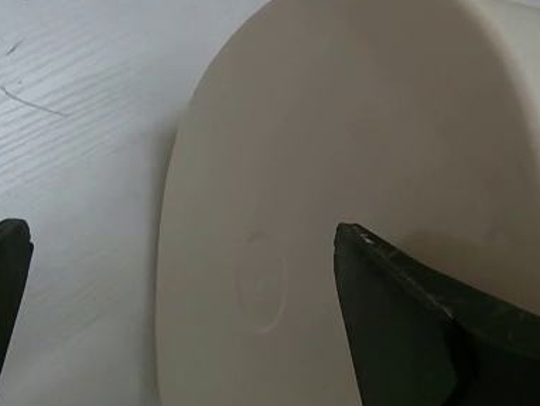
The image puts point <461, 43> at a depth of 5.4 in.
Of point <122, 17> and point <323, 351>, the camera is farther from point <122, 17>.
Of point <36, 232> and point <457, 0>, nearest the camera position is point <457, 0>.
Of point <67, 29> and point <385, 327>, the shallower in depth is point <385, 327>.
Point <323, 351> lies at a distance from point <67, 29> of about 9.3 in.
